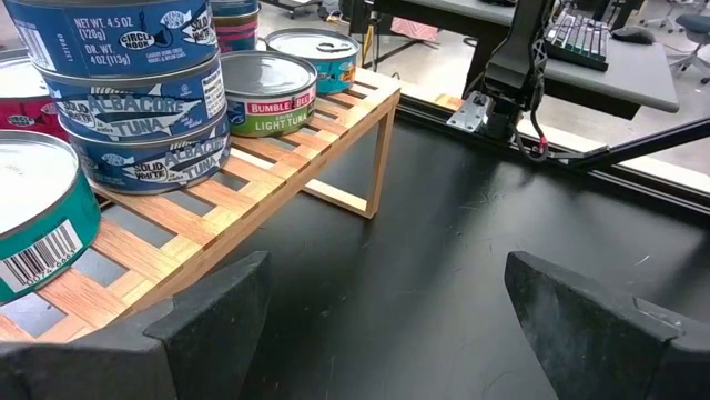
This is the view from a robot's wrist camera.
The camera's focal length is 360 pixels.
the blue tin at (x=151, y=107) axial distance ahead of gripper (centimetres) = 7.6
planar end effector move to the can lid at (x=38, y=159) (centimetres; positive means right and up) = [-15.4, 1.9]
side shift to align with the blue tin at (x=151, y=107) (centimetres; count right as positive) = -10.7
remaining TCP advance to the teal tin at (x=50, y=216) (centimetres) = 3.3
